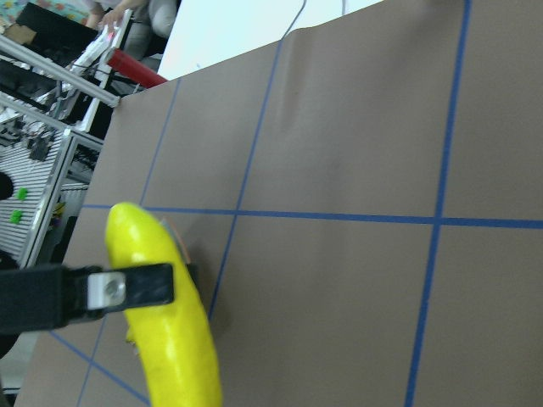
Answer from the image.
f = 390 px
<question>i need the depth for the spot at <349, 165>
Roughly is fine. Reply in plain English.</question>
<answer>The distance between the lens and the spot at <349, 165> is 64 cm.</answer>
<question>Find out if the spot at <445, 17> is farther than 120 cm from the camera
Answer yes or no.</question>
<answer>No</answer>
<question>Which one is more in the foreground, the spot at <378, 367> or the spot at <201, 64>? Reply in plain English.</question>
<answer>Comparing how far the spot at <378, 367> and the spot at <201, 64> are from the camera, the nearer is the spot at <378, 367>.</answer>
